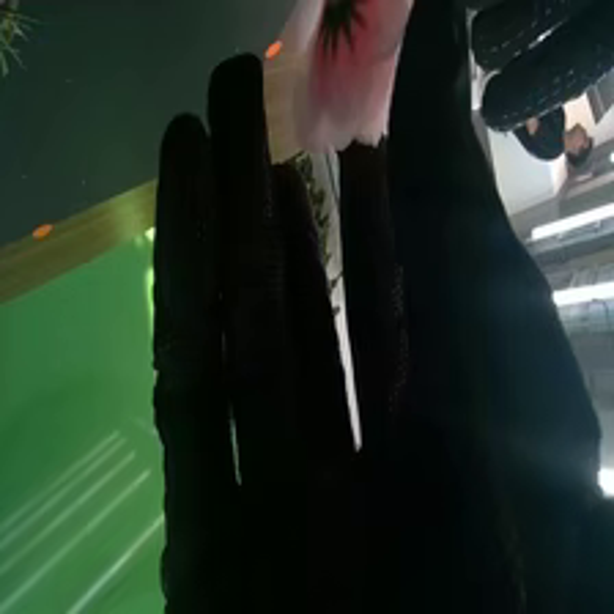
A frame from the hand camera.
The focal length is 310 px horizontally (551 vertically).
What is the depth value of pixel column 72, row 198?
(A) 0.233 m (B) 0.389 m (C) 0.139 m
A
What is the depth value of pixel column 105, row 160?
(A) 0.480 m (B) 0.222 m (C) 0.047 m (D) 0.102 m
B
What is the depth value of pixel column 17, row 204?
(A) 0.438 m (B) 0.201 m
B
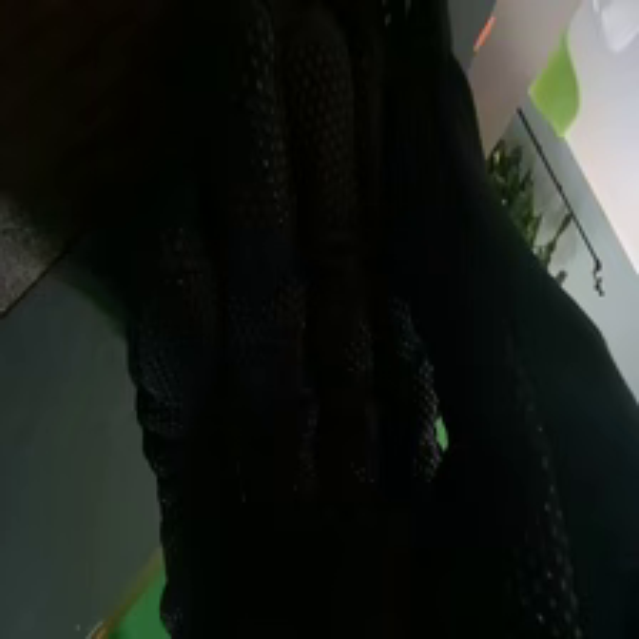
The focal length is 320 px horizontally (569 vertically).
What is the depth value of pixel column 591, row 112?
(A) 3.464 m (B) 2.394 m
B
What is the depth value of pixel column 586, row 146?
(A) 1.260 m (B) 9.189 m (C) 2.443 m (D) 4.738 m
C
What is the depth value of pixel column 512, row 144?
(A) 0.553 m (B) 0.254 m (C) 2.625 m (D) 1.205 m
C
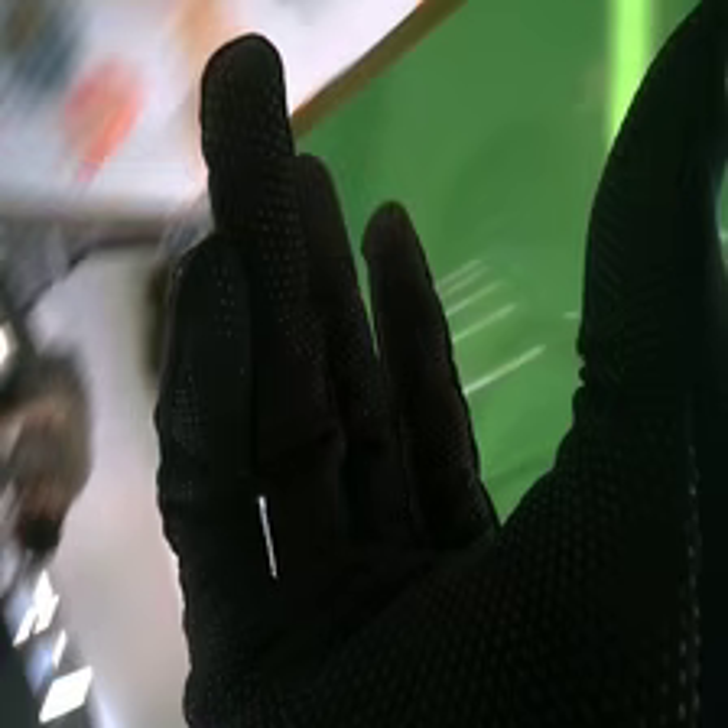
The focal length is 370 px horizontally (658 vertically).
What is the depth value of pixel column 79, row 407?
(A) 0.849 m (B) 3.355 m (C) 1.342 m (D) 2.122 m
D
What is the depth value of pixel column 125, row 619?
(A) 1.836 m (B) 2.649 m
B
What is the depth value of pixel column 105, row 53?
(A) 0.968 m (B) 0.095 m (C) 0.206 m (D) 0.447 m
C
